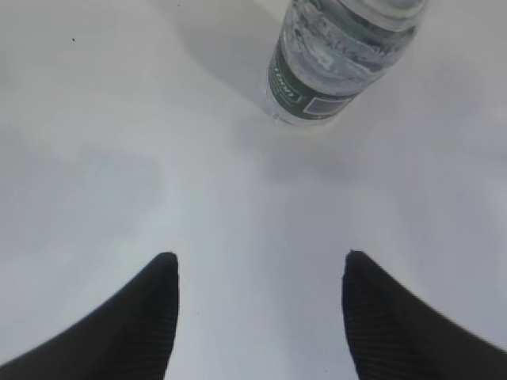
Question: The bottle sideways from the fingers: how far? Tell me briefly.
Answer: Estimate: 0.032 metres right.

Question: how far do the fingers have to go forward to get to the bottle
Tell me briefly.
Answer: The bottle: 0.070 metres.

